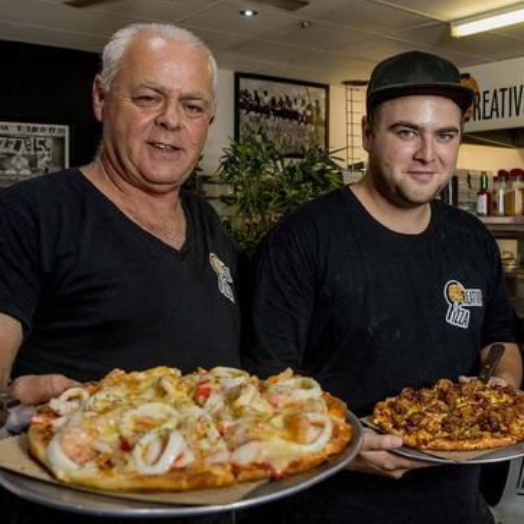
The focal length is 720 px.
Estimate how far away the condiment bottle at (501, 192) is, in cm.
475.4
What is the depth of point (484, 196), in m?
4.81
